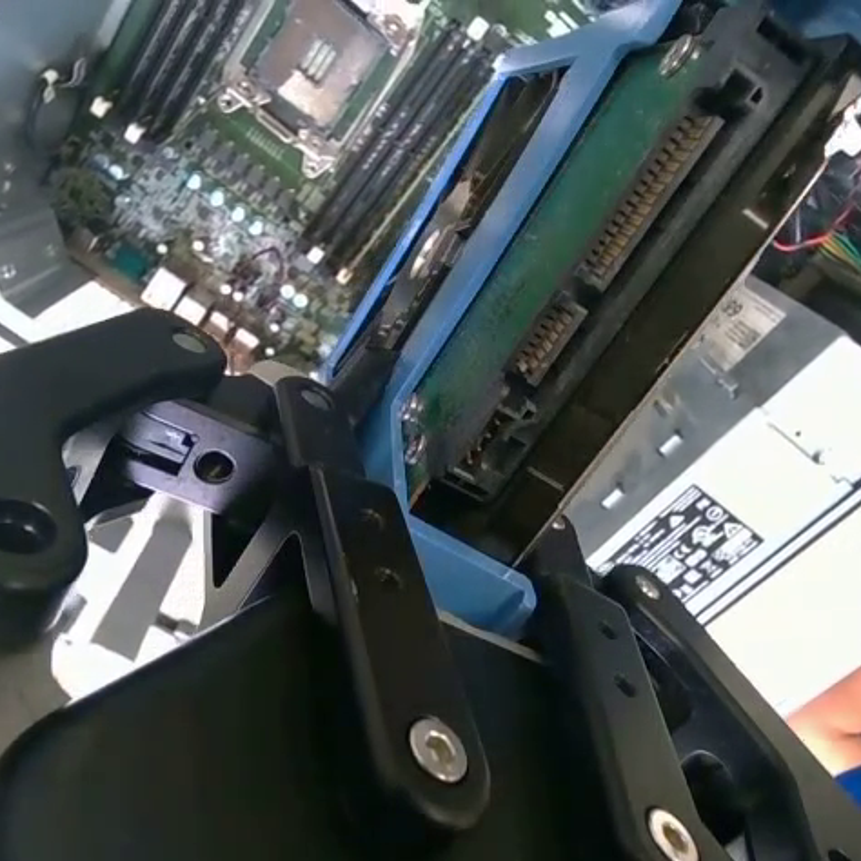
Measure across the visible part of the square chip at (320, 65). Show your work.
Physical size ≈ 5.0 cm
Opposite edges: (274, 32), (355, 91)
Size in pixels = sqrt((355 - 274)^2 + (91 - 32)^2) = 100 px
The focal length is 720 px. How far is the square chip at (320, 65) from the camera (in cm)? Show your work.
Depth = focal length * physical size / size in pixels = 720 * 5.0 / 100 = 36.0 cm
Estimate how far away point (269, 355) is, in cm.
44.1
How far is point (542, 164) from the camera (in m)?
0.12
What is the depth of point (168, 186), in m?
0.41
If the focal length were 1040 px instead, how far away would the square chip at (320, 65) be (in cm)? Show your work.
Depth = focal length * physical size / size in pixels = 1040 * 5.0 / 100 = 52.0 cm
